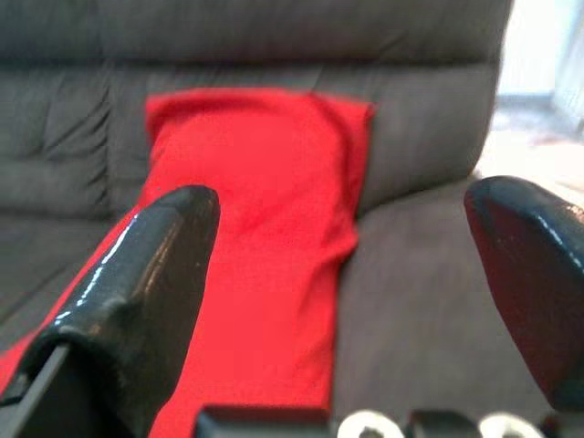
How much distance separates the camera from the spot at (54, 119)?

732 mm.

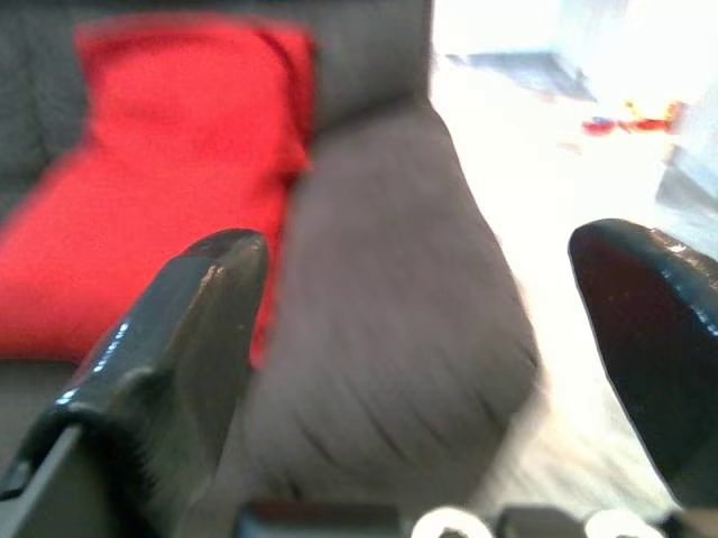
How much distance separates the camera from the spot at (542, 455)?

854 mm.

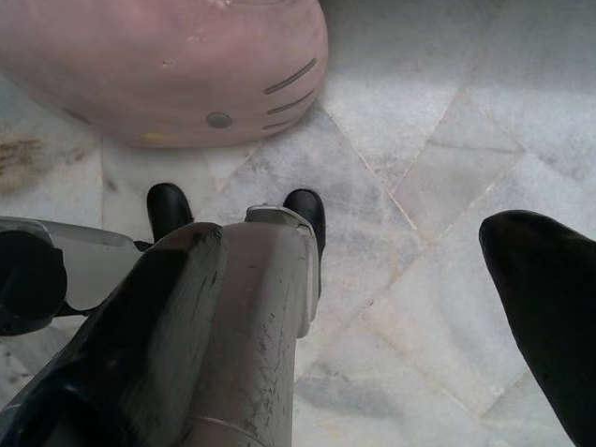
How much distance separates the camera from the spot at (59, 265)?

322 mm.

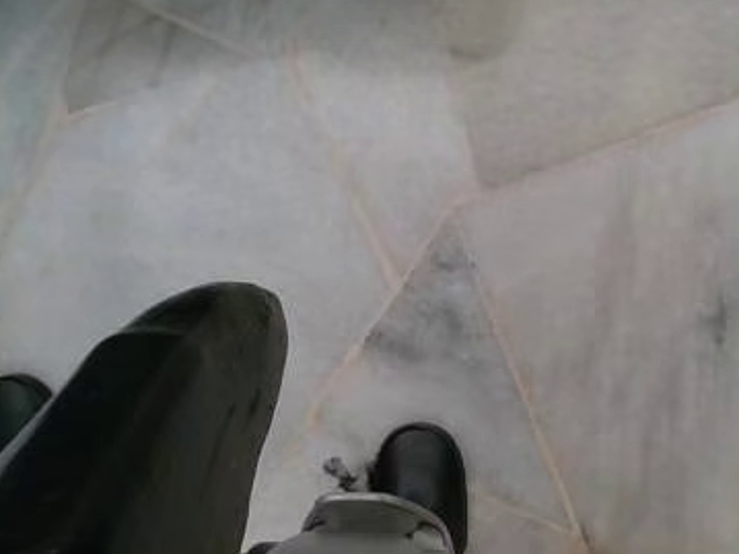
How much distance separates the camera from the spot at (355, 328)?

632 mm.

